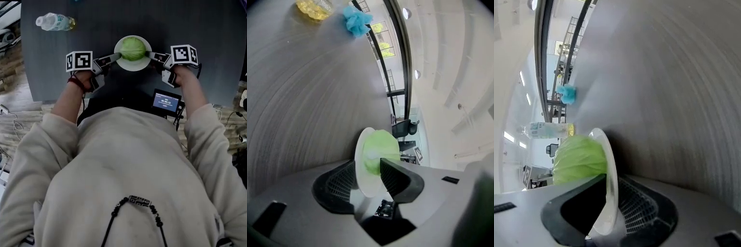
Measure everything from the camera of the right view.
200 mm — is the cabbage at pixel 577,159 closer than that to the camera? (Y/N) Y.
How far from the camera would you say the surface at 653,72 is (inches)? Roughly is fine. 3 in.
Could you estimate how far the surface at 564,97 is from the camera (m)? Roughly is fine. 0.40 m.
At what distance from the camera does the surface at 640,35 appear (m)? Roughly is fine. 0.09 m.
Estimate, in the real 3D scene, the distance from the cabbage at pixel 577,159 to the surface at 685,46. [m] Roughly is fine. 0.14 m.
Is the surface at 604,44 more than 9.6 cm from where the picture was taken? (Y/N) Y.
